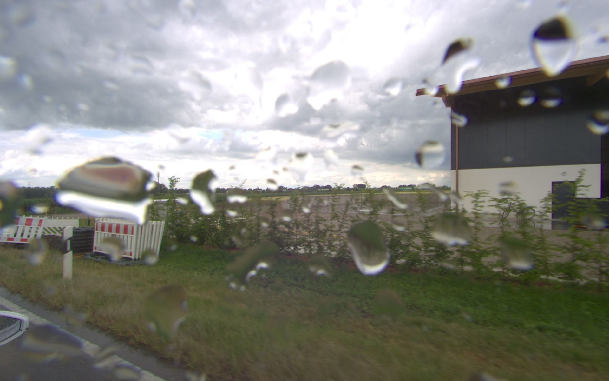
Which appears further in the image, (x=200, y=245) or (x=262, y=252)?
(x=200, y=245)

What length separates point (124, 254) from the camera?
8.65 m

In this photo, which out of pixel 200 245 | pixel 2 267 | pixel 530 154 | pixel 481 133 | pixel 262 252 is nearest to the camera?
pixel 2 267

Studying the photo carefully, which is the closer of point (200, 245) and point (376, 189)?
point (376, 189)

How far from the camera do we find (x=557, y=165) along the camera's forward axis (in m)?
18.1

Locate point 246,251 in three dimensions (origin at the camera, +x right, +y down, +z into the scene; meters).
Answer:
(-1.69, 1.55, 9.06)

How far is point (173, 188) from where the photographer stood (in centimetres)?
1100

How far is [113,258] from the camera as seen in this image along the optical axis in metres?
9.65

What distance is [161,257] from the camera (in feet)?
30.9

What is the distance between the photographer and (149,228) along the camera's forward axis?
353 inches

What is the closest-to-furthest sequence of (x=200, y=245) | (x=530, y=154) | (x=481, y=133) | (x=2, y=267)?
1. (x=2, y=267)
2. (x=200, y=245)
3. (x=530, y=154)
4. (x=481, y=133)

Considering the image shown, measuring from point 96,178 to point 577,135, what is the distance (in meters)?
29.1

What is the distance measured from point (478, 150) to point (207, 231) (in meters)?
18.0

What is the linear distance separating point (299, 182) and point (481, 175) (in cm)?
1648

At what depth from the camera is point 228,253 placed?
8.93 meters

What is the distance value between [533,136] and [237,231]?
18647 millimetres

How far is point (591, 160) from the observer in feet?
56.7

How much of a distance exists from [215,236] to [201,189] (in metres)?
1.96

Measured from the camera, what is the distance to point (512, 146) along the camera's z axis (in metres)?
19.2

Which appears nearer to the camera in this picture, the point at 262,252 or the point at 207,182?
the point at 262,252

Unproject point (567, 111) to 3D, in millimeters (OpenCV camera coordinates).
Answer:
(14975, -4656, 17773)

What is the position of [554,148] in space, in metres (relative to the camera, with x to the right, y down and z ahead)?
(14.52, -2.67, 18.13)

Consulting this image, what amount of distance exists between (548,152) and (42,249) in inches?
981
